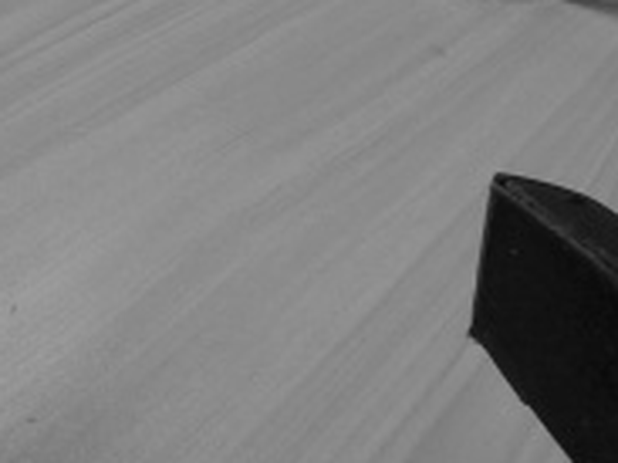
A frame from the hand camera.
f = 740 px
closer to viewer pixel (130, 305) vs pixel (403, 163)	Pixel (130, 305)
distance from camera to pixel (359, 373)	18 centimeters
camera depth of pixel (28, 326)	15 centimeters
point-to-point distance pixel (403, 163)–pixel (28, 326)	12 centimeters
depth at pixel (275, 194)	20 centimeters
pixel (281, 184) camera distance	21 centimeters
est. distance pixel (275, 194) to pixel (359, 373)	5 centimeters
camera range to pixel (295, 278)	19 centimeters
